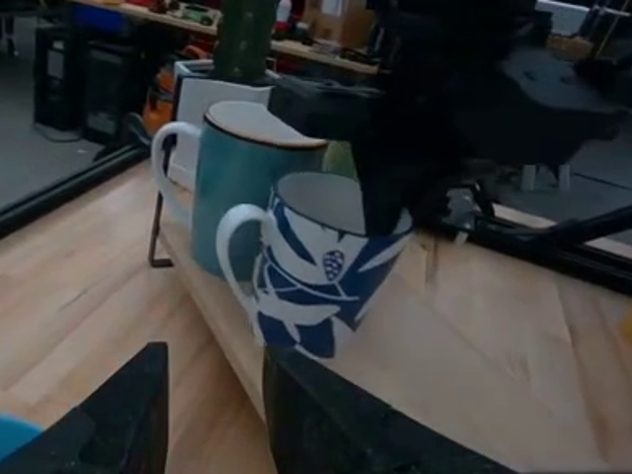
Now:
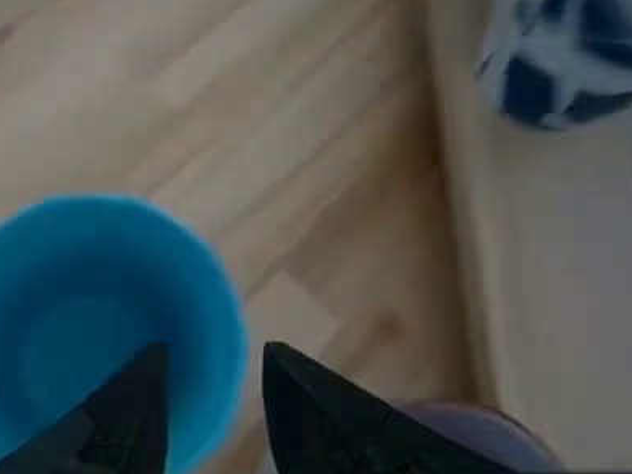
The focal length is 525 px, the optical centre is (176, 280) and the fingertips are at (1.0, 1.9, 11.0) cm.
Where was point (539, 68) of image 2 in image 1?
[271, 316]
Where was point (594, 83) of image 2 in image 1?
[301, 316]
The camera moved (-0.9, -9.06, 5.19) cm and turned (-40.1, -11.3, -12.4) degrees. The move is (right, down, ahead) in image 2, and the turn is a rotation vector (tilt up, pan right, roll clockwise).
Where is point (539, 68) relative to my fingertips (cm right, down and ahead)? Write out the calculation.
Match in image 1: (271, 316)
Lens distortion: small
With the camera's turn undone = (271, 316) rotated by (40.1, 11.3, 12.4) degrees = (458, -70)
Disparity in y = -70 − 68 = -138 px
Pixels from centre = -70 − 280 = -350 px
Depth = (focal length × move down − pixels from centre × move ahead) ÷ disparity = (525 × (-9.06) − (-350) × 5.19) ÷ (-138) = (-4756.5 − (-1816.5)) ÷ (-138) = -2940 ÷ (-138) = 21.3 cm
Right of the camera ≈ 14.9 cm
Down from the camera ≈ -8.7 cm
Offset = (right, down, depth) − fingertips = (14.9, -8.7, 21.3) − (1.0, 1.9, 11.0) = (13.9, -10.6, 10.3) cm
Between the fingers? no
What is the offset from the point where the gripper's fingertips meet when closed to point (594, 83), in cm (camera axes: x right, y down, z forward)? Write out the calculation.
Match in image 1: (301, 316)
Lens distortion: small
With the camera's turn undone = (301, 316) rotated by (40.1, 11.3, 12.4) degrees = (498, -63)
Disparity in y = -63 − 83 = -146 px
Pixels from centre = -63 − 280 = -343 px
Depth = (focal length × move down − pixels from centre × move ahead) ÷ disparity = (525 × (-9.06) − (-343) × 5.19) ÷ (-146) = (-4756.5 − (-1780.17)) ÷ (-146) = -2976.33 ÷ (-146) = 20.4 cm
Right of the camera ≈ 16.5 cm
Down from the camera ≈ -7.7 cm
Offset = (right, down, depth) − fingertips = (16.5, -7.7, 20.4) − (1.0, 1.9, 11.0) = (15.5, -9.6, 9.4) cm
Between the fingers? no
